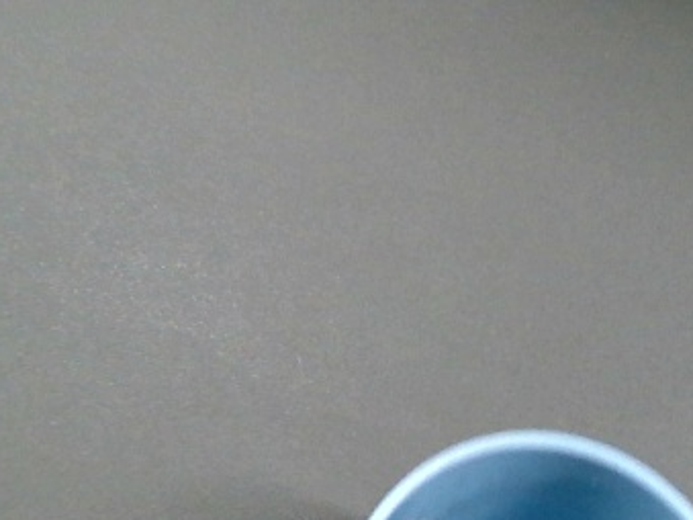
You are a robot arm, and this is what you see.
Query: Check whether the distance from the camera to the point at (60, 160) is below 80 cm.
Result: yep
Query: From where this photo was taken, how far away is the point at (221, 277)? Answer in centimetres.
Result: 29.3 cm
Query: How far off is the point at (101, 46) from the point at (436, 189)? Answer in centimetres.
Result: 15.3 cm
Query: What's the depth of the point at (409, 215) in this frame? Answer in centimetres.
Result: 29.5 cm
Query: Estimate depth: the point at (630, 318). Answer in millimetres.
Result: 271 mm
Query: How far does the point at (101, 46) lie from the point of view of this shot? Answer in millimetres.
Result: 339 mm
